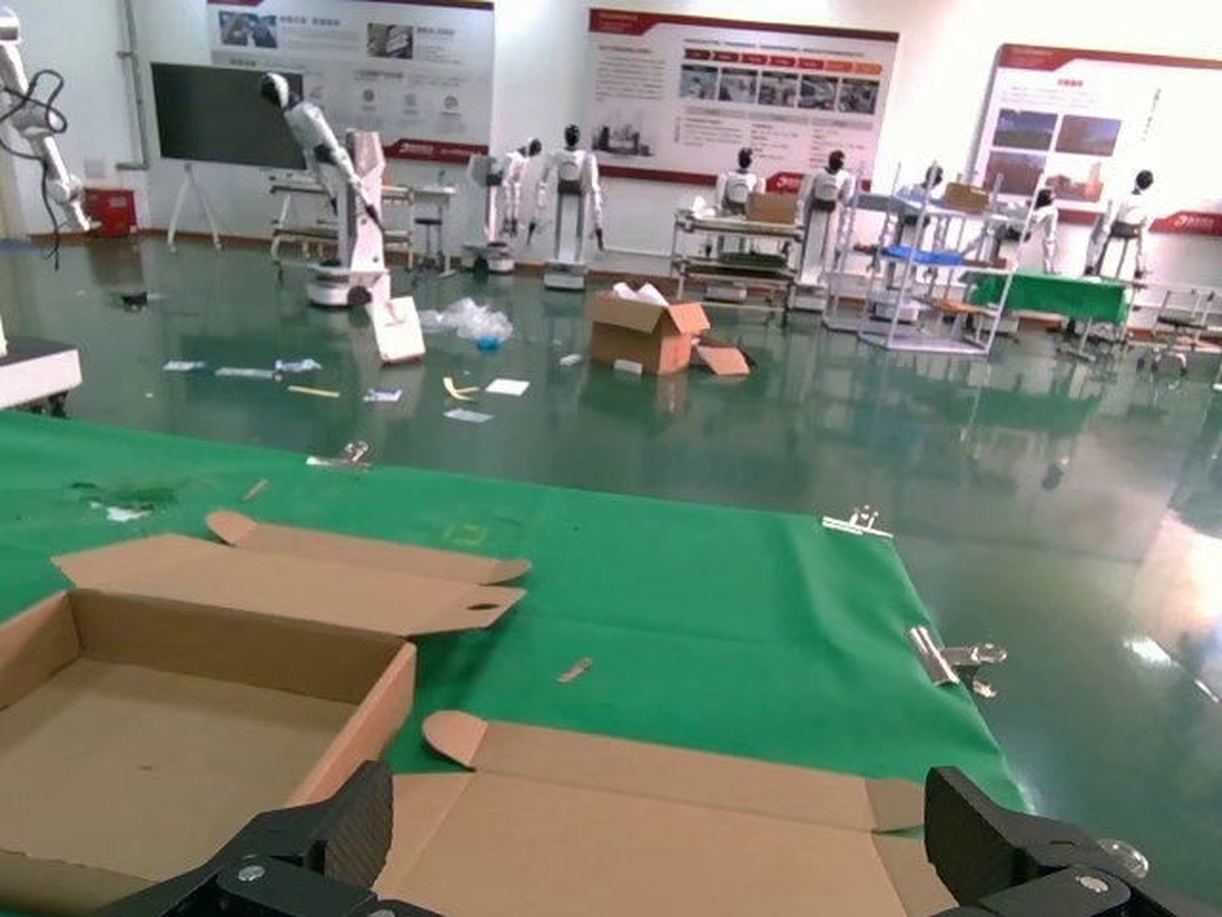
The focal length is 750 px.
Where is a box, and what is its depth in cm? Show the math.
Location: (642, 333)
Opposite edges: (592, 328), (691, 339)
Apparent span = √((691 − 592)² + (339 − 328)²) = 100 px
True span ≈ 60.1 cm
Distance = focal length × true span / apparent span = 750 × 60.1 / 100 = 450.8 cm
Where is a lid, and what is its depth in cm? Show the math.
Location: (235, 530)
Opposite edges: (208, 525), (519, 577)
Apparent span = √((519 − 208)² + (577 − 525)²) = 315 px
True span ≈ 29.6 cm
Distance = focal length × true span / apparent span = 750 × 29.6 / 315 = 70.5 cm
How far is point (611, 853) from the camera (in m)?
0.394
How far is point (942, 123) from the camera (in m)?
6.128
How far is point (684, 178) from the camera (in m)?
6.591
